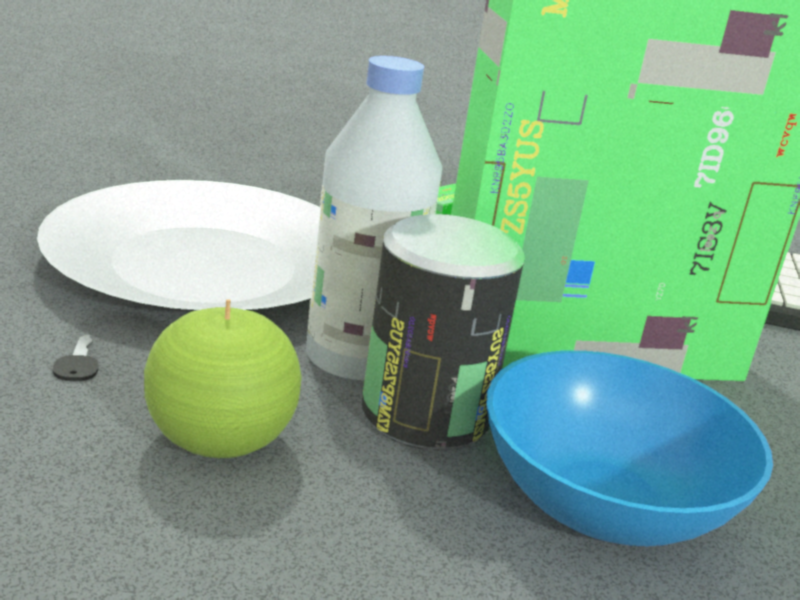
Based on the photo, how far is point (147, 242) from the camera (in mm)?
707

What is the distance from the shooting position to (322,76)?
4.010 feet

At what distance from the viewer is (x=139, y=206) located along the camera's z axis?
740mm

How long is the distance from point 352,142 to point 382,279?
3.23 inches

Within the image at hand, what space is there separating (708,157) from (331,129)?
53.4 cm

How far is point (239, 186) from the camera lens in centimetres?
77.9

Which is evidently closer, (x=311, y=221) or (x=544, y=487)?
(x=544, y=487)

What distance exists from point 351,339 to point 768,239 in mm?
261

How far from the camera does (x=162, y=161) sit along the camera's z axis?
2.867ft

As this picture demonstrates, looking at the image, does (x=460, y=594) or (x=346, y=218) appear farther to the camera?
(x=346, y=218)

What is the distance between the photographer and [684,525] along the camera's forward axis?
432mm

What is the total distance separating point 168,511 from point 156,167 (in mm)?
468

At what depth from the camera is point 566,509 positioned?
1.456 feet

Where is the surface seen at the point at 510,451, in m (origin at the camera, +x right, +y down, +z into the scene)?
(0.051, 0.070, 0.456)

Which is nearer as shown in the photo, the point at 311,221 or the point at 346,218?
the point at 346,218

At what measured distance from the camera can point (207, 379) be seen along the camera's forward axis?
45.6 centimetres

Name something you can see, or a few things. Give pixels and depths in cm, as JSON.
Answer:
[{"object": "plate", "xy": [186, 244], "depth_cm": 71.3}, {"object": "bottle", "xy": [362, 205], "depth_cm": 53.5}]

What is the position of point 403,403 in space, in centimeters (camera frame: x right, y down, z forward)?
(0.2, 5.4, 51.4)
